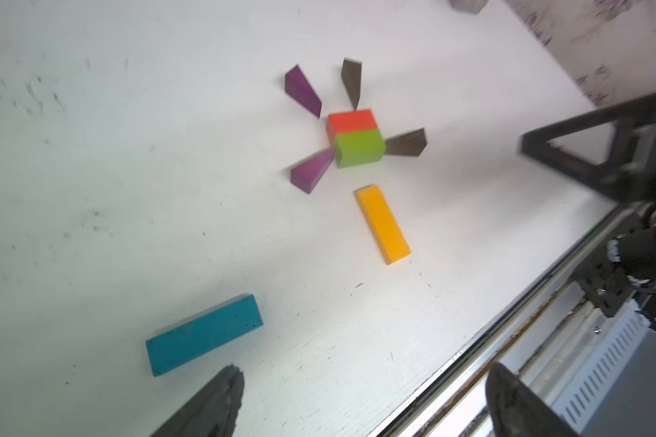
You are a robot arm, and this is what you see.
Q1. how much to nudge the hand left or right for the blue bar
Answer in inches. A rough figure will do.
A1. 6 inches left

